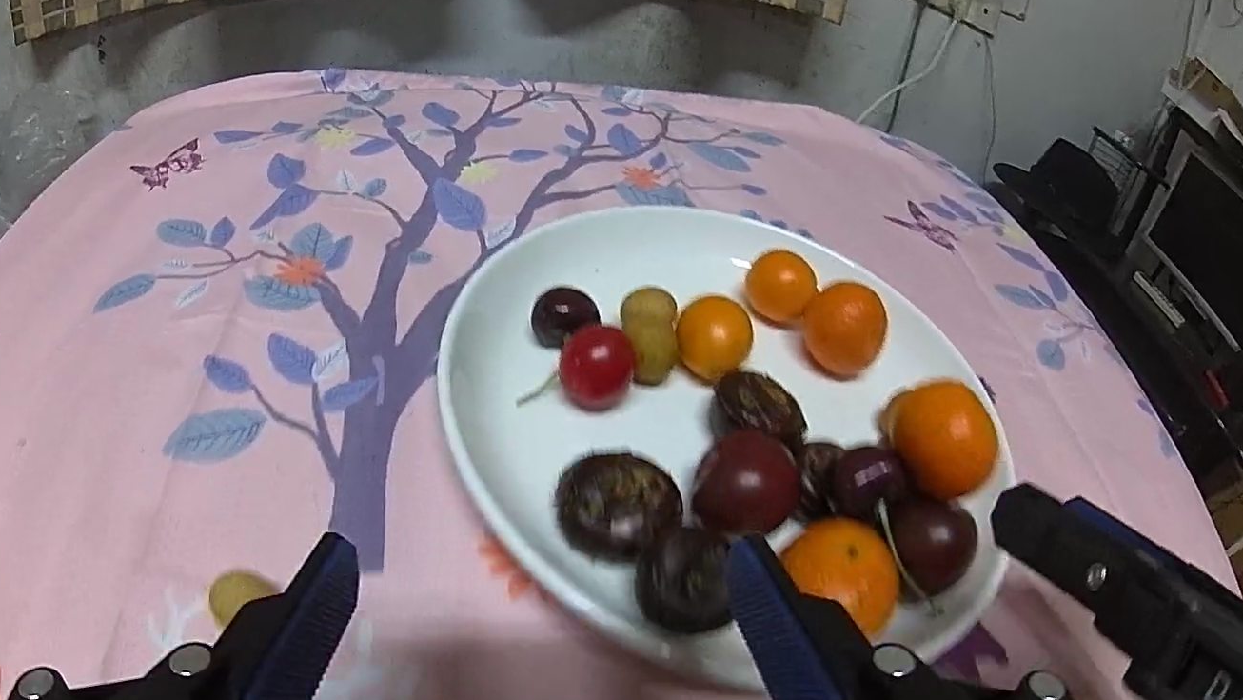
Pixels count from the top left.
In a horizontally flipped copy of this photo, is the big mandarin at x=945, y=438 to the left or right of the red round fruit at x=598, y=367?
left
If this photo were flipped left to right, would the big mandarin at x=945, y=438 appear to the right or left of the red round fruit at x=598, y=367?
left
